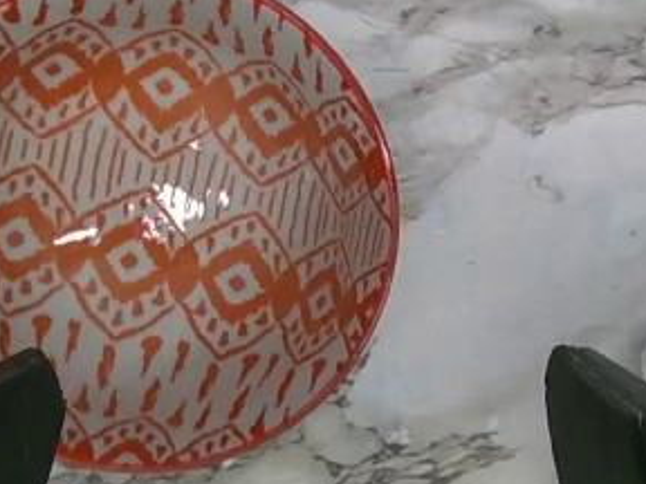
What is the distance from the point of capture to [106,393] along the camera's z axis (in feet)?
0.74

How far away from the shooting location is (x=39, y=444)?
0.14 m

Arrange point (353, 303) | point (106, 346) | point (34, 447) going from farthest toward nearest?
point (106, 346) > point (353, 303) > point (34, 447)

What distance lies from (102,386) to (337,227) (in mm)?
74

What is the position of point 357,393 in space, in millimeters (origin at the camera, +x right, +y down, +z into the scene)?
(11, 46, 268)

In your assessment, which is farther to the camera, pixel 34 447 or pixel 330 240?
pixel 330 240

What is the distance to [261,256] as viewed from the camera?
0.808ft

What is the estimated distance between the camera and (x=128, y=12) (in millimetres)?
212

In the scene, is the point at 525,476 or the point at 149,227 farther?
the point at 525,476

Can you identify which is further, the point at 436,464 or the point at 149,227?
the point at 436,464

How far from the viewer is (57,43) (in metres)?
0.21

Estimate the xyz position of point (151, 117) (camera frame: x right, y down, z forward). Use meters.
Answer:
(-0.047, -0.034, 0.242)

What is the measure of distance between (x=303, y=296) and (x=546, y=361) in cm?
8.7

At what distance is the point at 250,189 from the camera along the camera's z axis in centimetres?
24.7

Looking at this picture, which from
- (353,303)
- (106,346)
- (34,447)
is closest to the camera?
(34,447)

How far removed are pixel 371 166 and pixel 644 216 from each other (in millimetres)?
112

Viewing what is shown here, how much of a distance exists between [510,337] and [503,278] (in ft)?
0.06

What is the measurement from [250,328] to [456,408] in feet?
0.24

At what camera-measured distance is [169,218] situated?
24.9cm

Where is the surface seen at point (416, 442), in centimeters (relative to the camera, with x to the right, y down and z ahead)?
(2.9, 6.2, 27.1)

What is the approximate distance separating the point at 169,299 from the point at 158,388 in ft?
0.09

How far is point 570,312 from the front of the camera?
0.900 ft

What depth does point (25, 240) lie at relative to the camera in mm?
236
